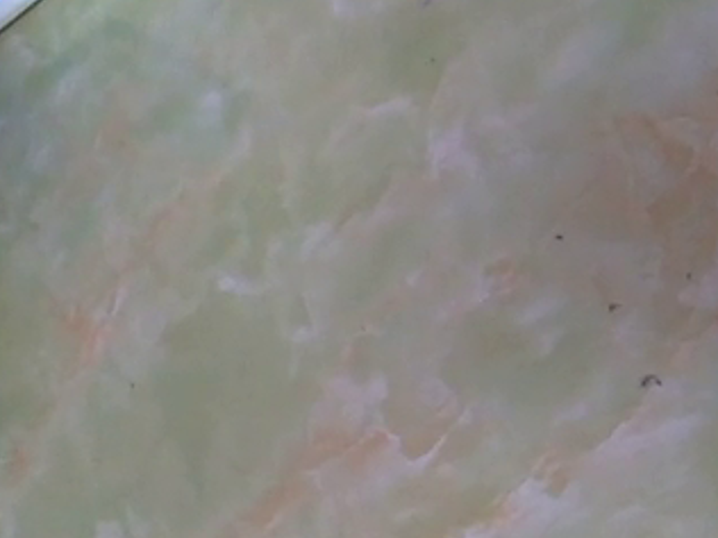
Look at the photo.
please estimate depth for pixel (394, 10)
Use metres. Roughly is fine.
Roughly 0.26 meters.

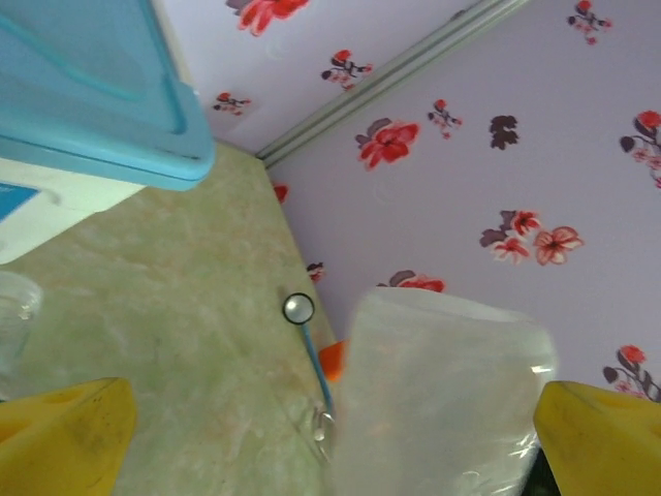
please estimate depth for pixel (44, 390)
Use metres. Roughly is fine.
Roughly 0.28 meters.

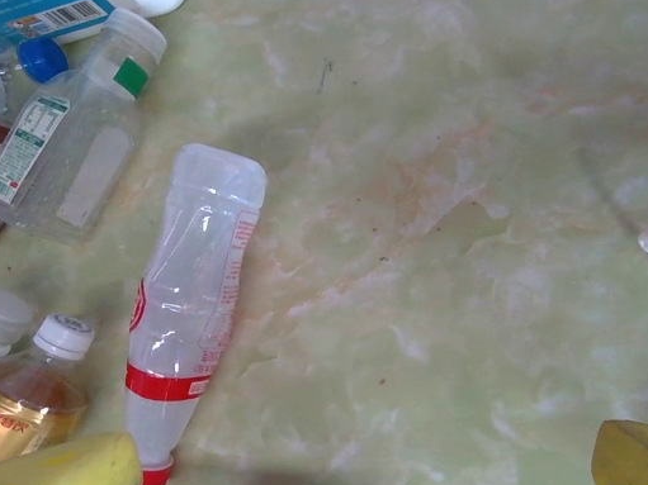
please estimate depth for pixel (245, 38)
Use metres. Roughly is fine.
Roughly 0.37 meters.

